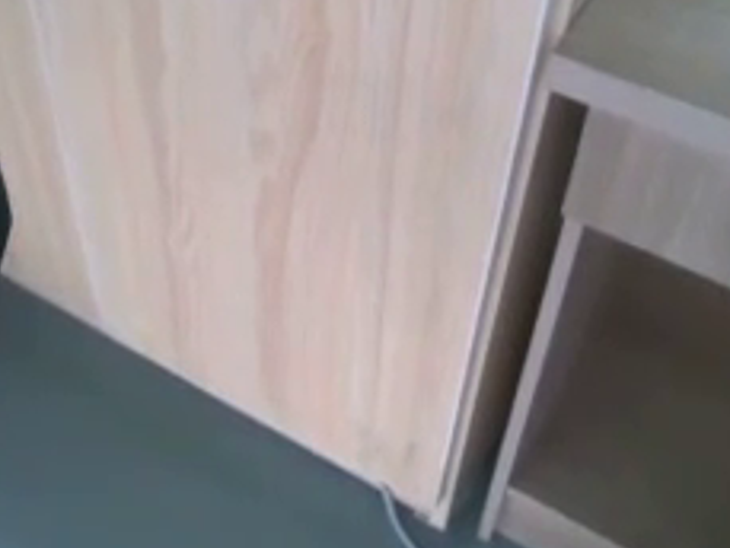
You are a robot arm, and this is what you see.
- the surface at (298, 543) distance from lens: 110.8 cm.
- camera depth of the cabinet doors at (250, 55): 72.7 cm.
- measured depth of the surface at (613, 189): 66.7 cm.
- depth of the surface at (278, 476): 114.8 cm.
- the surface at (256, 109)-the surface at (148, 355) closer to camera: The surface at (256, 109).
